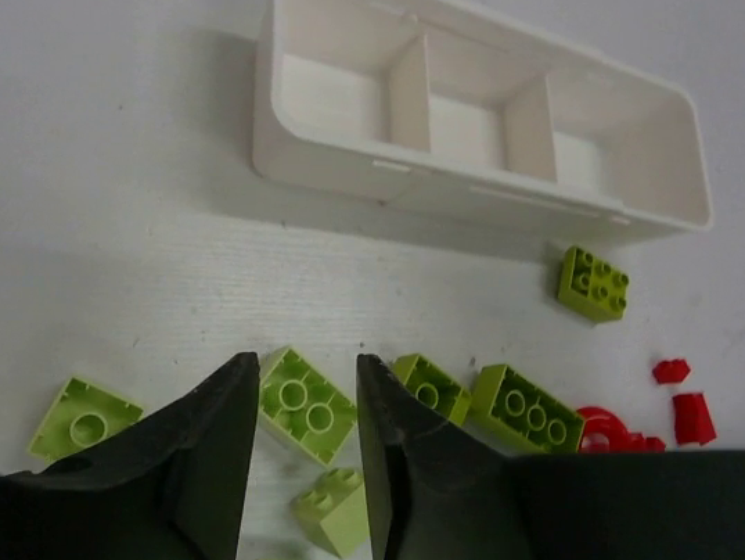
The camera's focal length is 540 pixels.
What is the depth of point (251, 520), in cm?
23.9
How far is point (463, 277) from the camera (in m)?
0.316
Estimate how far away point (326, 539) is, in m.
0.225
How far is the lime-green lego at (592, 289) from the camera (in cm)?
33.5
